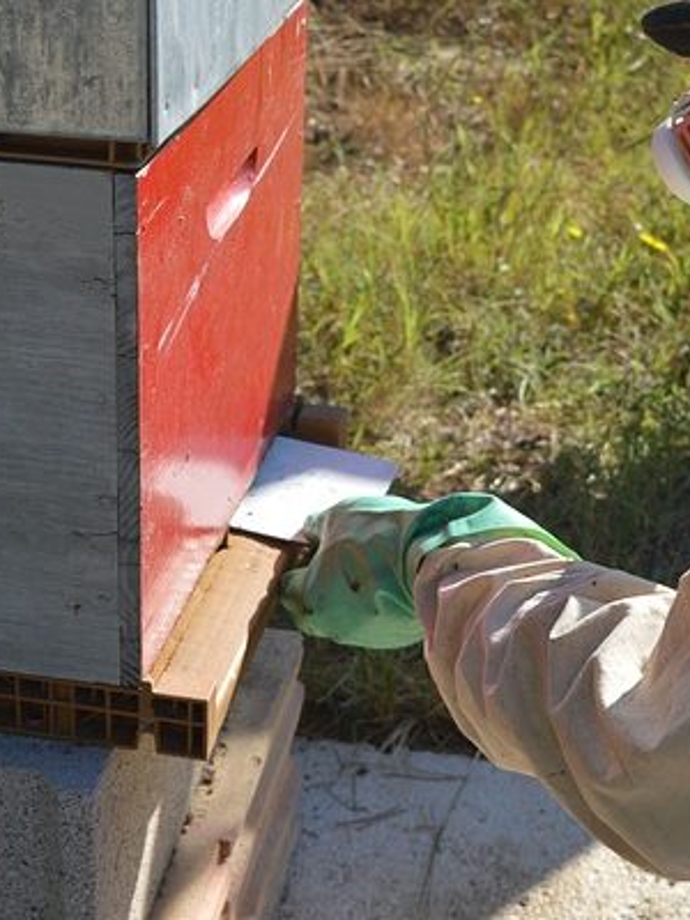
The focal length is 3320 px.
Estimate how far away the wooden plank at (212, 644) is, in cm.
208.3
